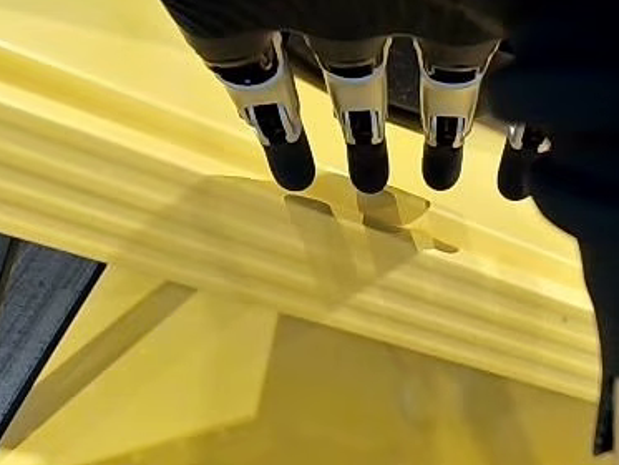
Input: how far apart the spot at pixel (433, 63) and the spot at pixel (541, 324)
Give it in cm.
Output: 11.1
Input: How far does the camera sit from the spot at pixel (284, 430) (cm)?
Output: 44.5
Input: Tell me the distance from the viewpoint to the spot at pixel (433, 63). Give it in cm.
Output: 13.4
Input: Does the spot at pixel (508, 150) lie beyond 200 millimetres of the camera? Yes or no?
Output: No
